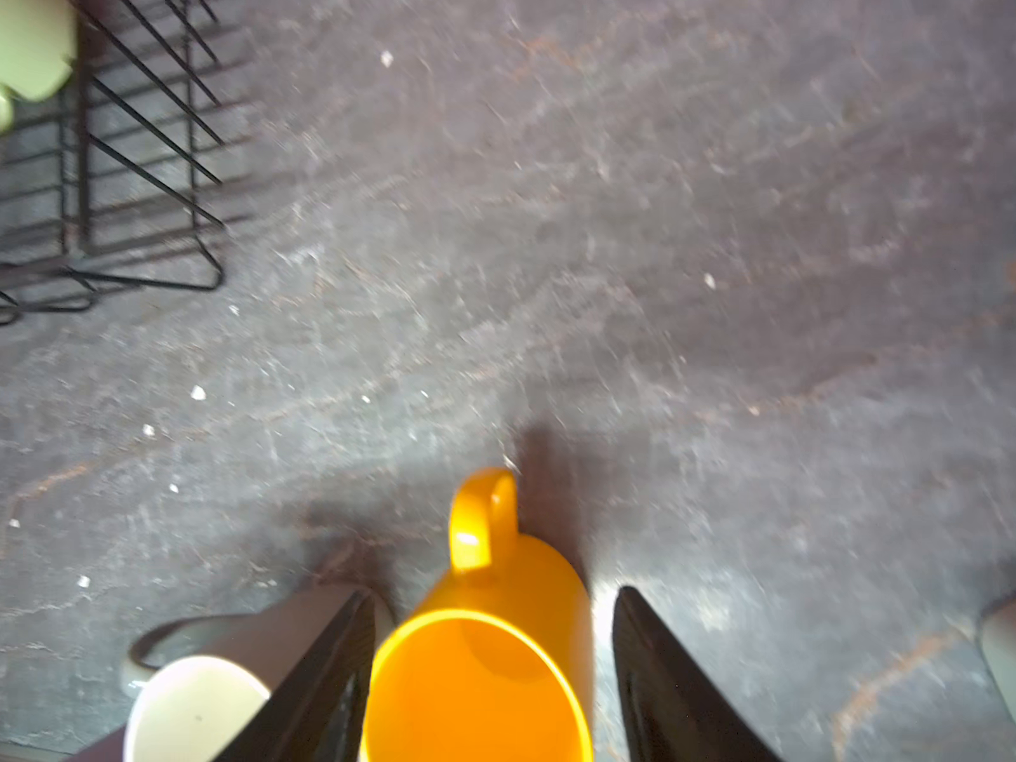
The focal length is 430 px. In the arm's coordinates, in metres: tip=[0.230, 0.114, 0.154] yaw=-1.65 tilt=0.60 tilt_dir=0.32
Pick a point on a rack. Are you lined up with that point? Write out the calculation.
Rack: pixel (99, 181)
Where the gripper would land, going straight down: (558, 495)
Gap right in the image ≈ -0.343 m
Gap up in the image ≈ 0.201 m
Image right, in the arm's axes = (cos(yaw), sin(yaw)) = (cos(-1.65), sin(-1.65)) = (-0.079, -0.997)
Image up, in the arm's axes = (-sin(yaw), cos(yaw)) = (0.997, -0.079)
Move = gap right × image right + gap up × image up = -0.343 × (-0.079, -0.997) + 0.201 × (0.997, -0.079) = (0.227, 0.326) m
Goal = tip + move = (0.230, 0.114) + (0.227, 0.326) = (0.457, 0.440) m
Distance to move = √(0.227² + 0.326²) = 0.397 m
Lined up (within 0.02 m)? 0.397 ≥ 0.02, so no
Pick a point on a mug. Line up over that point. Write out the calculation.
Mug: pixel (10, 40)
Where the gripper would land, going straight down: (558, 495)
Gap right in the image ≈ -0.340 m
Gap up in the image ≈ 0.260 m
Image right, in the arm's axes = (cos(yaw), sin(yaw)) = (cos(-1.65), sin(-1.65)) = (-0.079, -0.997)
Image up, in the arm's axes = (-sin(yaw), cos(yaw)) = (0.997, -0.079)
Move = gap right × image right + gap up × image up = -0.340 × (-0.079, -0.997) + 0.260 × (0.997, -0.079) = (0.286, 0.318) m
Goal = tip + move = (0.230, 0.114) + (0.286, 0.318) = (0.516, 0.432) m
Distance to move = √(0.286² + 0.318²) = 0.428 m
Lined up to begin with (within 0.02 m)? 0.428 ≥ 0.02, so no
